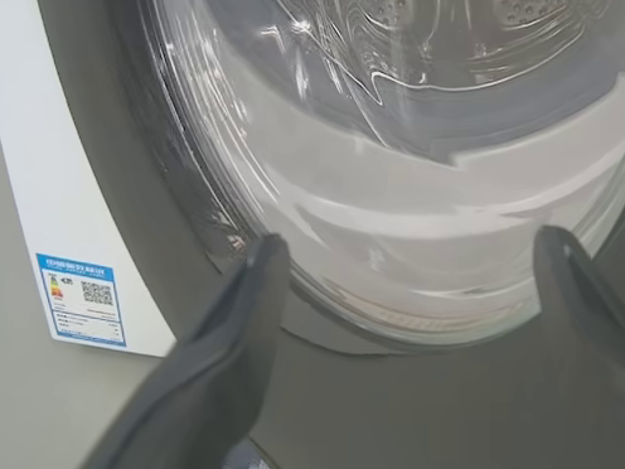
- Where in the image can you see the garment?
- Garment not found.
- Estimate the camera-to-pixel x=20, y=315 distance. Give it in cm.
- ~68.4 cm.
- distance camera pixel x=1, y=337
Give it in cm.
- ~66.2 cm.
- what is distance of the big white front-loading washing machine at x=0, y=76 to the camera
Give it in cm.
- ~46.2 cm.
